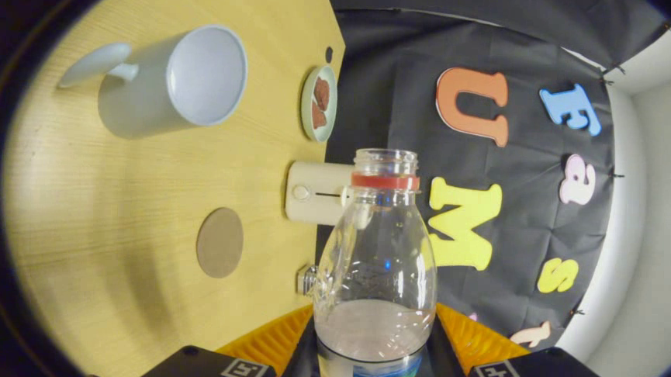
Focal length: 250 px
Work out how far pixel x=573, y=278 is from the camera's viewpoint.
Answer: 29.1 inches
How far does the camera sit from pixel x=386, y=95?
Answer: 31.8 inches
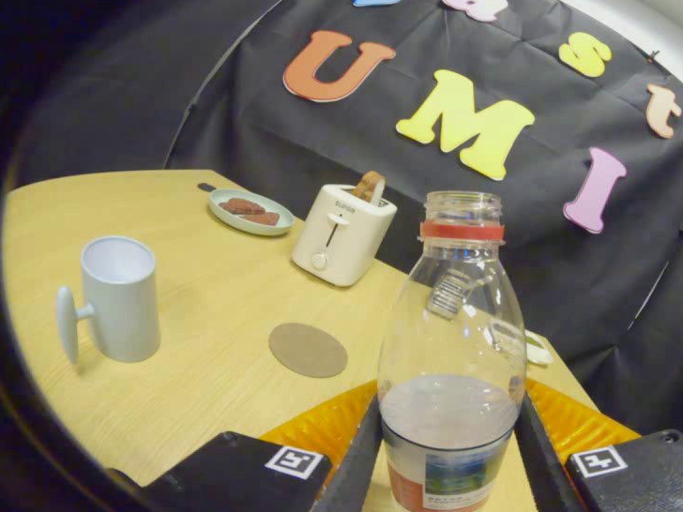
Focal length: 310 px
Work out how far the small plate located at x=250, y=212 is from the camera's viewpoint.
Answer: 27.8 inches
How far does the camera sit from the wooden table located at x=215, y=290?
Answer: 16.0 inches
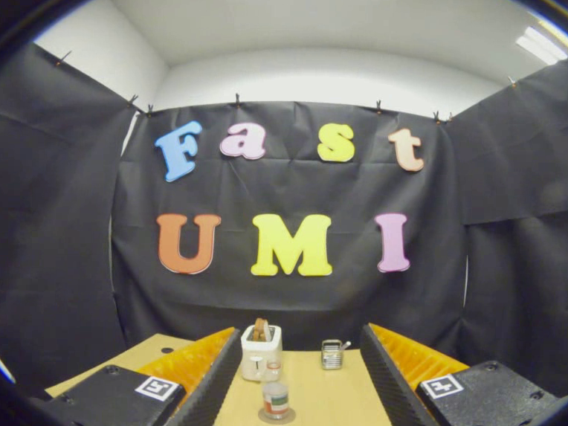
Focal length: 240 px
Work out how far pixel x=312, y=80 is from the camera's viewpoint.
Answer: 54.4 inches
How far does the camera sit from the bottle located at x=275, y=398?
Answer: 14.6 inches
